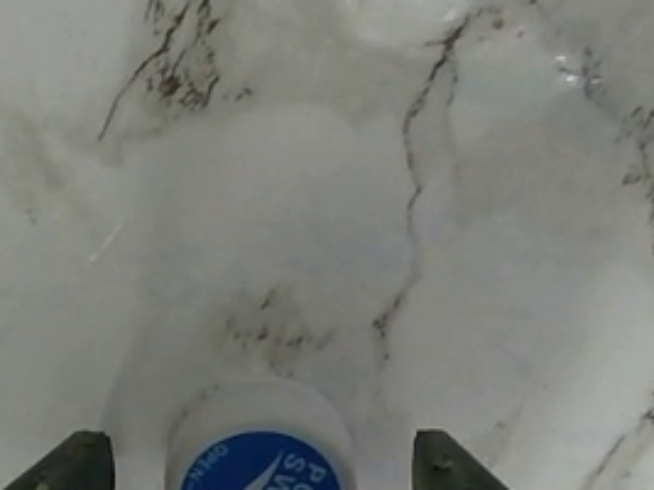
> what is distance of the spot at (35,224) to the camera
Measure in inches.
6
> Taking 10 in as the threshold, is the spot at (395,380) beyond it from the camera? (Y/N)
N.
> 2 in: is the spot at (290,62) farther than that from the camera? (Y/N)
Y.
> How much distance separates the camera from the spot at (400,64) (inches)?
6
